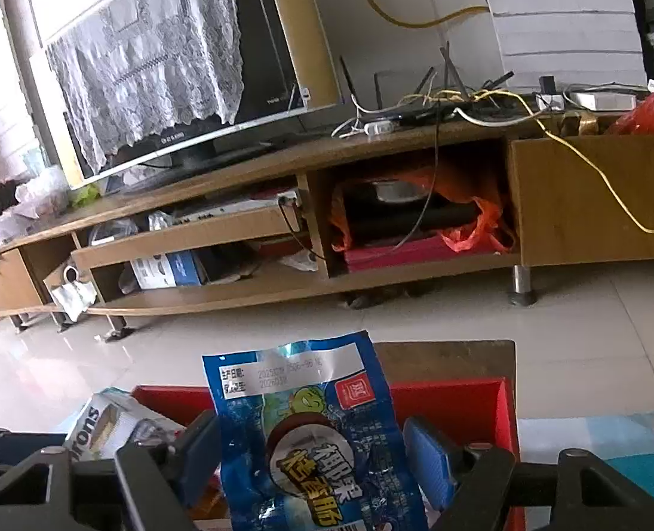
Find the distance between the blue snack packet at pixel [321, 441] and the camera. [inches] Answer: roughly 5.1 in
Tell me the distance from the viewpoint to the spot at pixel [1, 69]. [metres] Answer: roughly 1.357 m
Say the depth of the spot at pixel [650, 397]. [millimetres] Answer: roughly 556 mm
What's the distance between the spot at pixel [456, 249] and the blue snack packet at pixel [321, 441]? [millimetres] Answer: roughly 727 mm
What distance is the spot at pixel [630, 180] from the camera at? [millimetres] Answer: roughly 630 mm
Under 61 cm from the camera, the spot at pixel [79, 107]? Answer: nope
